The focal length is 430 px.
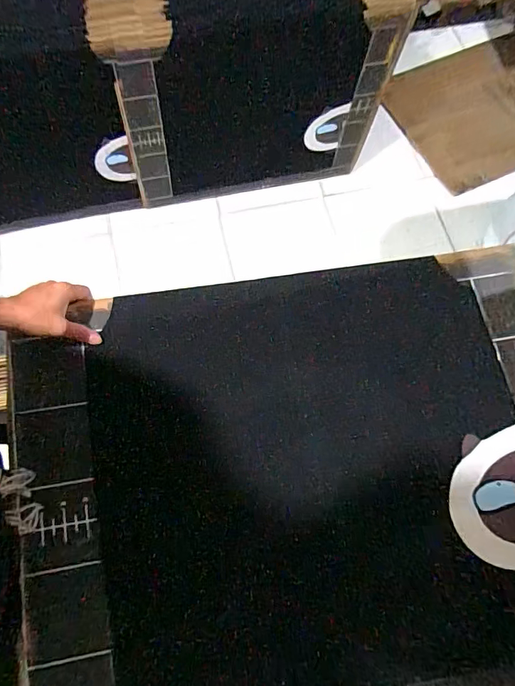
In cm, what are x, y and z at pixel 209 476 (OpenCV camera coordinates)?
(-7.2, 18.2, 60.0)

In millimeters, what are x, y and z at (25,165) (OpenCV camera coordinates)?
(-762, -583, 1292)

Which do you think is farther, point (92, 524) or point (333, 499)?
point (333, 499)

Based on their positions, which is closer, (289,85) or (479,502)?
(479,502)

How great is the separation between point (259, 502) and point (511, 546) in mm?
337

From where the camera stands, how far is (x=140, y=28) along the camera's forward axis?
41.74 inches

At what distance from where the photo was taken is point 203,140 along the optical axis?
136.2cm

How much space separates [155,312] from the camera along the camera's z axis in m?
0.618

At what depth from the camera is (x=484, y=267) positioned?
2.328 feet

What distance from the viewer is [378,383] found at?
64.0 centimetres

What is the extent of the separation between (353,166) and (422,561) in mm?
1446

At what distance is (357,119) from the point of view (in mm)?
1480

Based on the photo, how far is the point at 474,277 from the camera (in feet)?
2.325

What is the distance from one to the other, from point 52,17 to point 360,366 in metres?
1.159

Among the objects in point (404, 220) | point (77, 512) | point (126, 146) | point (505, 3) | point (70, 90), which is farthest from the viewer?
point (505, 3)

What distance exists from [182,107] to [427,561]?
49.14 inches

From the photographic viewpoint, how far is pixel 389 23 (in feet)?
3.875

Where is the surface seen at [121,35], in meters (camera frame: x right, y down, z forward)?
(-0.364, -0.811, 1.058)

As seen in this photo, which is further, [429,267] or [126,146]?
[126,146]

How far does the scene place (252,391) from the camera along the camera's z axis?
0.619 meters

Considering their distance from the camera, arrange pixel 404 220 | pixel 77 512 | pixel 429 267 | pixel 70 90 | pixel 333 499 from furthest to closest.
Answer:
pixel 404 220 > pixel 70 90 > pixel 429 267 > pixel 333 499 > pixel 77 512

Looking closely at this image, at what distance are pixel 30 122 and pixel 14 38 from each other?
0.210 meters

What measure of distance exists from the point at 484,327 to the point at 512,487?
8.92 inches
